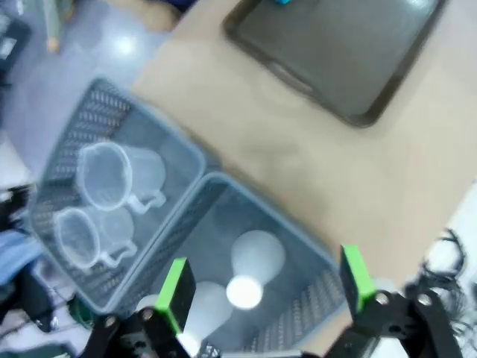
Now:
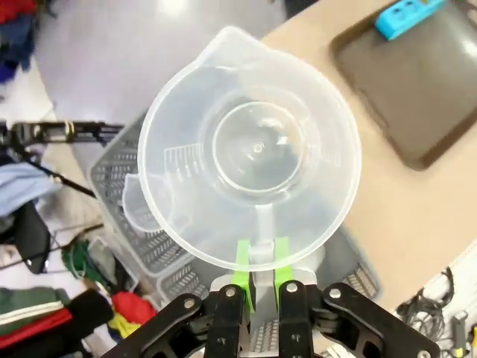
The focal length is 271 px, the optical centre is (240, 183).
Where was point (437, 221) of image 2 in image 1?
[414, 180]
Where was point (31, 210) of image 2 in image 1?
[28, 274]
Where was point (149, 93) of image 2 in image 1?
hidden
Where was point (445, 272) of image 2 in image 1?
[449, 237]
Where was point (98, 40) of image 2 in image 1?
[55, 96]
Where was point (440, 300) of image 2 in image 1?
[453, 270]
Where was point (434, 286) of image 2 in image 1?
[441, 257]
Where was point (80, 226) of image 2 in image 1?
hidden
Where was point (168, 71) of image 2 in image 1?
hidden
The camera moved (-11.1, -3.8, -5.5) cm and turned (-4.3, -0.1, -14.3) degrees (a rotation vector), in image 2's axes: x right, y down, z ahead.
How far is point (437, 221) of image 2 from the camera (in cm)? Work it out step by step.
Match in image 1: (414, 180)
Lens distortion: too large to triangulate
Depth ≈ 43.0 cm
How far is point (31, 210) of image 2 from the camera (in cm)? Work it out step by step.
Match in image 1: (28, 274)
Lens distortion: too large to triangulate
Depth ≈ 132.7 cm
